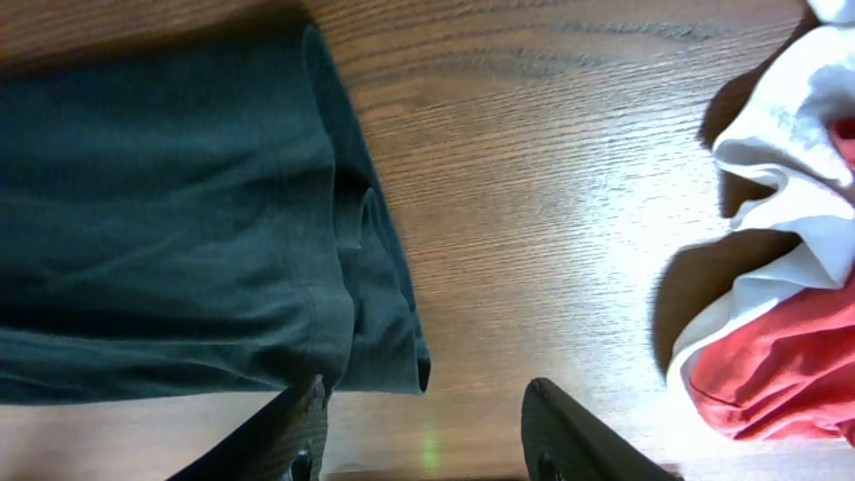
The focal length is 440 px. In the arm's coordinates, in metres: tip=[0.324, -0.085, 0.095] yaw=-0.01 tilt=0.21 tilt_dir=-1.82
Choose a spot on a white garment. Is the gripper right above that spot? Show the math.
White garment: pixel (772, 147)
Going straight down, the gripper lands at: (437, 173)
Gap right in the picture ≈ 0.118 m
Gap up in the picture ≈ 0.021 m
Picture right, in the arm's axes = (cos(yaw), sin(yaw)) = (cos(-0.01), sin(-0.01)) = (1.000, -0.010)
Picture up, in the arm's axes = (-sin(yaw), cos(yaw)) = (0.010, 1.000)
Move = gap right × picture right + gap up × picture up = 0.118 × (1.000, -0.010) + 0.021 × (0.010, 1.000) = (0.118, 0.020) m
New position = tip + move = (0.324, -0.085) + (0.118, 0.020) = (0.442, -0.065) m
Length of the move = √(0.118² + 0.020²) = 0.120 m
Lined up (within 0.02 m)? 0.120 ≥ 0.02, so no
